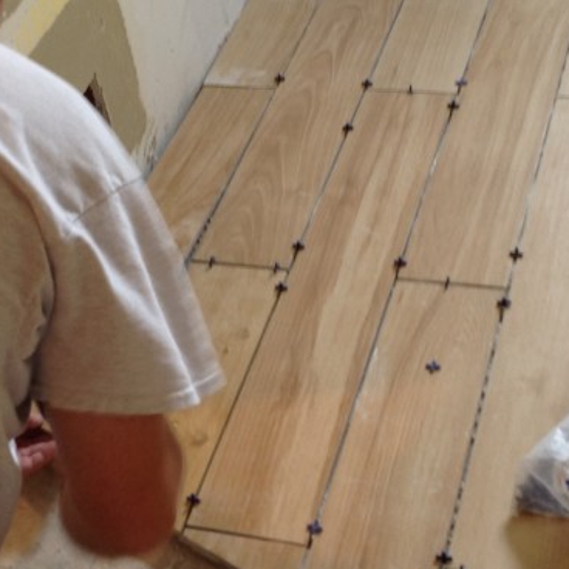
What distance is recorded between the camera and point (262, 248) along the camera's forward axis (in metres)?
2.30

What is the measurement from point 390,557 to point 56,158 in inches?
43.2

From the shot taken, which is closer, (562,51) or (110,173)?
(110,173)

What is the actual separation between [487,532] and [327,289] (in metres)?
0.59

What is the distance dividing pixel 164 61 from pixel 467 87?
2.25 ft

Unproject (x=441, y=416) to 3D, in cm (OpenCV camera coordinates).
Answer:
(26, 22, 195)

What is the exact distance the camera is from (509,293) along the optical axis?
6.99ft

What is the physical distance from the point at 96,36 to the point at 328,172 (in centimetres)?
56

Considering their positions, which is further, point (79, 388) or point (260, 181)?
point (260, 181)

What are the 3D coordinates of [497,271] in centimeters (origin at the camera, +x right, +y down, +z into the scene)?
(40, -3, 217)

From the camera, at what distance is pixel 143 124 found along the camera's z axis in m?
2.51

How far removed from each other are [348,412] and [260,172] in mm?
694

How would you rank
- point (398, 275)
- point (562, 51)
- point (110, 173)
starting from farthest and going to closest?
point (562, 51), point (398, 275), point (110, 173)

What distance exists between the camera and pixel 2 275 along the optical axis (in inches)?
33.7

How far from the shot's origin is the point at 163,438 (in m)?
1.04

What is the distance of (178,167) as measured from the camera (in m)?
2.54

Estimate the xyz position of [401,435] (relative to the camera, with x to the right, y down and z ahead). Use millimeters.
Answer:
(194, 251, 1934)

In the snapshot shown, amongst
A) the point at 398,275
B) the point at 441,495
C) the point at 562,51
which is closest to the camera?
the point at 441,495

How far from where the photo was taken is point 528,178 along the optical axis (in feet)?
7.69

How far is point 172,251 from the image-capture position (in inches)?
39.3

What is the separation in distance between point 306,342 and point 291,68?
2.91 feet

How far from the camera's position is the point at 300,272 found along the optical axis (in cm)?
224

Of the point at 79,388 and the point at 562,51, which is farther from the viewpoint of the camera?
the point at 562,51
